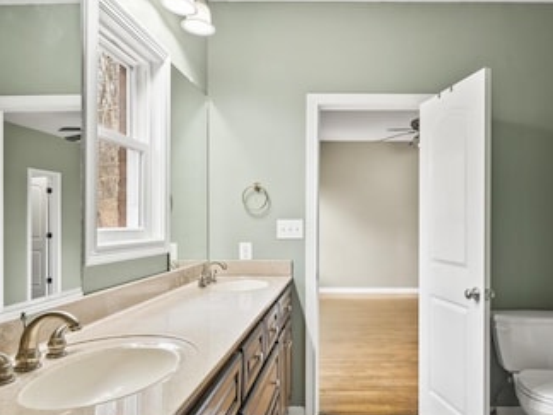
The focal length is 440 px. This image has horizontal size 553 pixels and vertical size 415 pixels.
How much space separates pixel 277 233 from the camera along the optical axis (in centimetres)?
284

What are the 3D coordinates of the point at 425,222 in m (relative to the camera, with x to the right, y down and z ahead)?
(0.92, 0.10, 2.60)

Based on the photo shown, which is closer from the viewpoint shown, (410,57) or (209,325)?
(209,325)

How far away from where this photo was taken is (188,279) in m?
2.66

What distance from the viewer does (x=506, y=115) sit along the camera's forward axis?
8.69ft

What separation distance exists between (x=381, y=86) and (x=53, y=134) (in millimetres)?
1930

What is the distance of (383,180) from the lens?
7152 mm

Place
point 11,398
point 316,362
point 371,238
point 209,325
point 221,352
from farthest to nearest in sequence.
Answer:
point 371,238 > point 316,362 > point 209,325 > point 221,352 > point 11,398

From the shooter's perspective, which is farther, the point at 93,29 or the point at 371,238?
the point at 371,238

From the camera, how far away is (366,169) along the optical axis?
7209 millimetres

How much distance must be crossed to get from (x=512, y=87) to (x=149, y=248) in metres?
2.33

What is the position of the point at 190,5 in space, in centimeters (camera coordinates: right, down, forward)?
(-37, -92, 217)

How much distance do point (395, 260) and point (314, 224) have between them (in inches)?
183

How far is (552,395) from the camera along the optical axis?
194cm

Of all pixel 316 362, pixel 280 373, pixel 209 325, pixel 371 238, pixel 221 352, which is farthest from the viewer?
pixel 371 238

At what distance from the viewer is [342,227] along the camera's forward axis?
722cm

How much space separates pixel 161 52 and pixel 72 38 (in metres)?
0.73

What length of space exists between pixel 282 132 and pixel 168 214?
89 centimetres

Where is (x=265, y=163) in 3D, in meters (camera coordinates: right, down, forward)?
(-0.04, -0.27, 2.87)

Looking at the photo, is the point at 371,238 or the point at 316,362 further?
the point at 371,238

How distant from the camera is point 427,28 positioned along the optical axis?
275 cm

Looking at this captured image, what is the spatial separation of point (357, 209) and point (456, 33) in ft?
15.2

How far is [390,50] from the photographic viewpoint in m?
2.78
